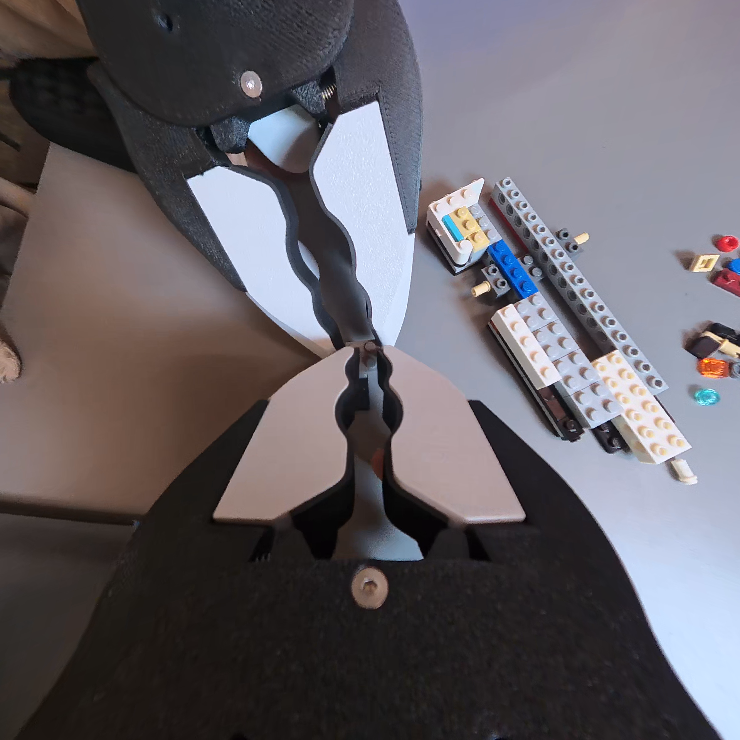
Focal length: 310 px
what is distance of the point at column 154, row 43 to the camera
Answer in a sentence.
Relative to the camera, the point at column 154, row 43 sits at a depth of 84 mm.
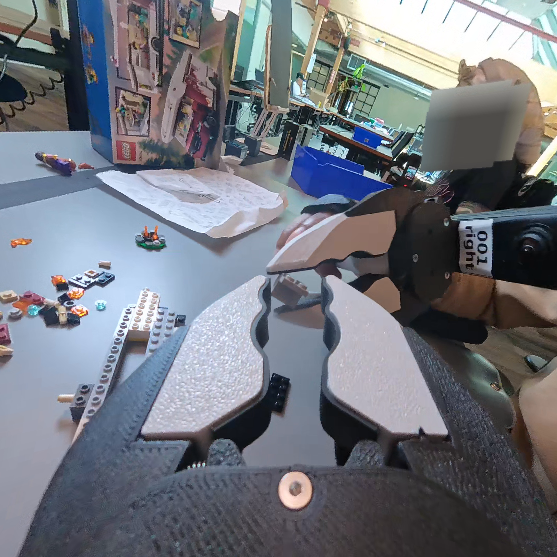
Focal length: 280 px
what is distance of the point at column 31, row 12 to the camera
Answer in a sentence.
Relative to the camera, the point at column 31, row 12 sits at a depth of 3904 mm.
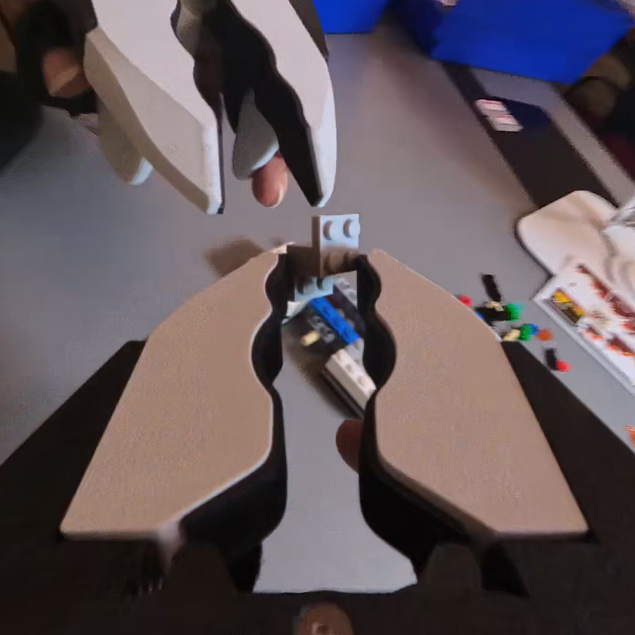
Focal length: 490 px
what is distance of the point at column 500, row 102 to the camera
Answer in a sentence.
Relative to the camera, the point at column 500, row 102 sits at a depth of 547 mm.
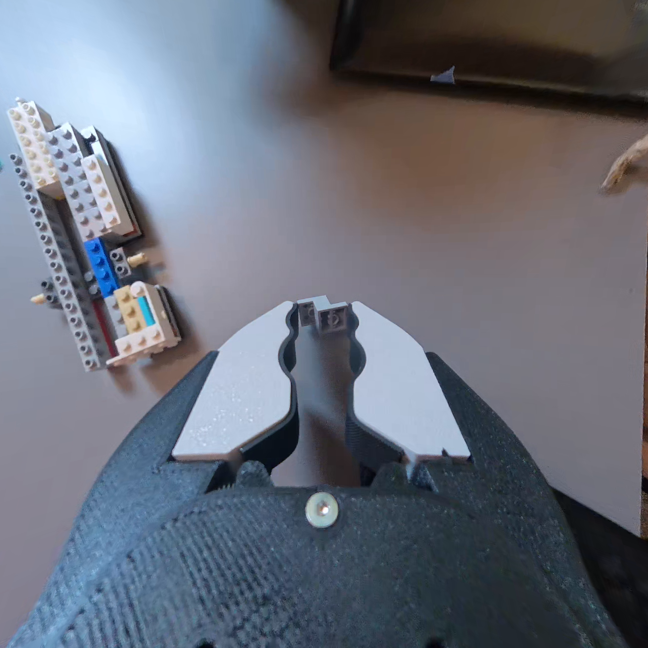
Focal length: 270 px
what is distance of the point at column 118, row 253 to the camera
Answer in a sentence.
Relative to the camera, the point at column 118, row 253 sits at a depth of 146 mm.
